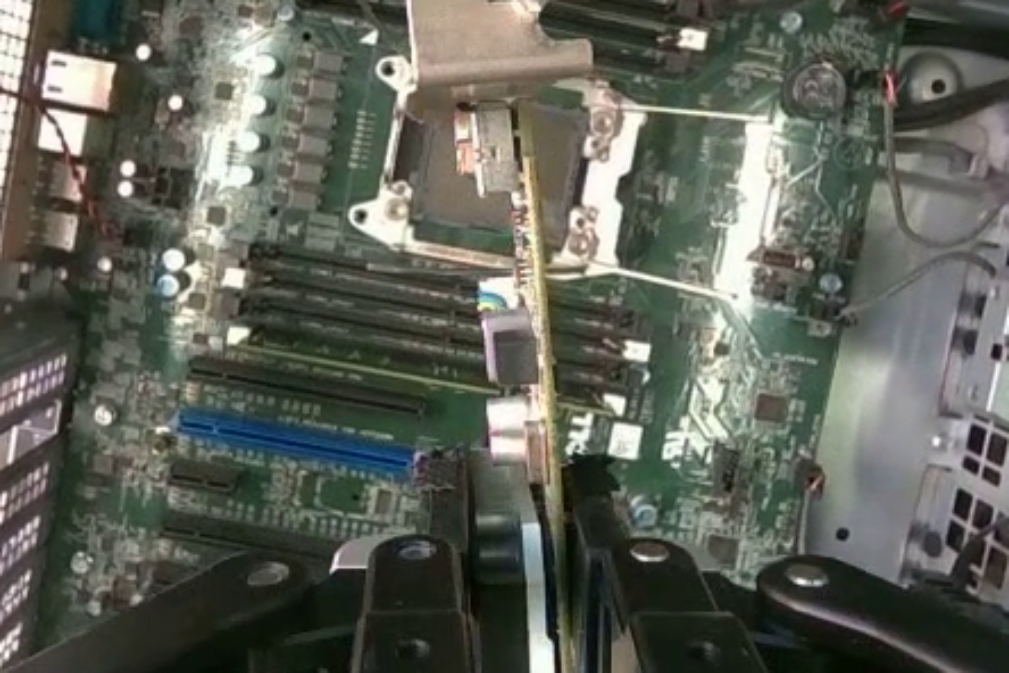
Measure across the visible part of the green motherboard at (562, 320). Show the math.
Actual span ≈ 28.9 cm
Endpoints: (78, 244), (832, 363)
Span in pixels = sqrt((832 - 78)^2 + (363 - 244)^2) = 763 px
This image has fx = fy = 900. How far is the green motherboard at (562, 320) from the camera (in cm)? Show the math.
Depth = focal length * actual span / span in pixels = 900 * 28.9 / 763 = 34.1 cm
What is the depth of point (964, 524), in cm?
34.6
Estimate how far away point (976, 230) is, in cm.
32.4
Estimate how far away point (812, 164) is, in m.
0.339
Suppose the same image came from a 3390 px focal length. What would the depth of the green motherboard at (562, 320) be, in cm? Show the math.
Depth = focal length * actual span / span in pixels = 3390 * 28.9 / 763 = 128.4 cm
